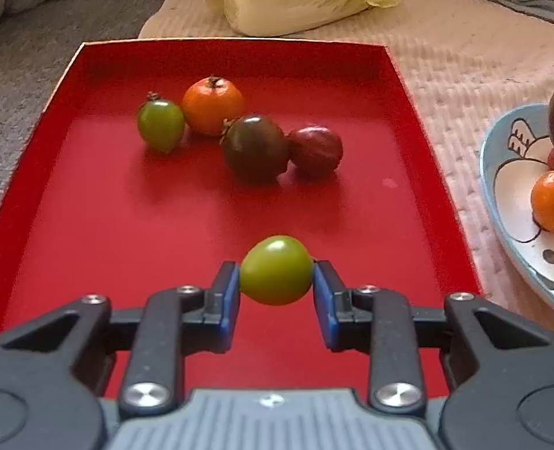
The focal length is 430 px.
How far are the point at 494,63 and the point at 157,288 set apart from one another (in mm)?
346

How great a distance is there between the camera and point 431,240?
9.24 inches

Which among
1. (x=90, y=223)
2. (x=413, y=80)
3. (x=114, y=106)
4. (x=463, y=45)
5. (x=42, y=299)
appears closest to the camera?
(x=42, y=299)

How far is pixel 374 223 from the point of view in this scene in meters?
0.244

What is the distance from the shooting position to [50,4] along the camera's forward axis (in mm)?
420

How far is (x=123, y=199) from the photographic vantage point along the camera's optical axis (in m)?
0.244

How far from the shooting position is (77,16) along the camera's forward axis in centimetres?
39.5

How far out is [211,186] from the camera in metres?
0.254

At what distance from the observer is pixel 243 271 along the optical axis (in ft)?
0.496

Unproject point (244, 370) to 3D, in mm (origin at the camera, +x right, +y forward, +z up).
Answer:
(-15, 192, -68)

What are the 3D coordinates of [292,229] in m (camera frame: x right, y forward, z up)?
(0.008, 0.240, -0.002)

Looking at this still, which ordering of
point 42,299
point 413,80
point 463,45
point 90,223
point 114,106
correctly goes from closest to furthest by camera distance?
1. point 42,299
2. point 90,223
3. point 114,106
4. point 413,80
5. point 463,45

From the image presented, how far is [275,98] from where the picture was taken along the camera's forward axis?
0.303 meters

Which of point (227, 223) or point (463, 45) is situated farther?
point (463, 45)

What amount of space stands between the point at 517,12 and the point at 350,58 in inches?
11.90

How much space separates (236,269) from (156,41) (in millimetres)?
222

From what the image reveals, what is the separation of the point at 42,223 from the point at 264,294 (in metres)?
0.158

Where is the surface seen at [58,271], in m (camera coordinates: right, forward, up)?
(-0.119, 0.213, -0.028)

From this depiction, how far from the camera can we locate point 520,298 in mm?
214

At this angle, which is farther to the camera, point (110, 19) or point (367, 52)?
point (110, 19)

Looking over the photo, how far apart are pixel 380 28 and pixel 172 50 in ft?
0.663

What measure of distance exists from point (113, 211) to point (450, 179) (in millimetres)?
213

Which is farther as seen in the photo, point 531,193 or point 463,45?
point 463,45
